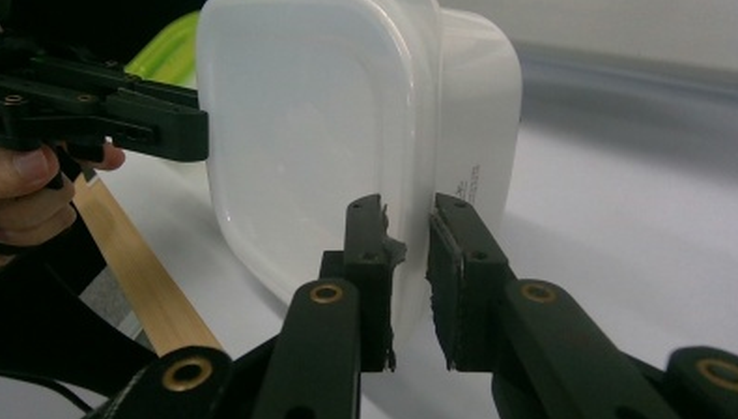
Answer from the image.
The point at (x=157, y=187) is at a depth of 34.5 centimetres.
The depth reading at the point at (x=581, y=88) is 21.4 centimetres.
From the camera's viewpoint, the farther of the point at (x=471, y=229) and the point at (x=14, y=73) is the point at (x=14, y=73).
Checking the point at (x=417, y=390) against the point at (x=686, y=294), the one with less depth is the point at (x=686, y=294).
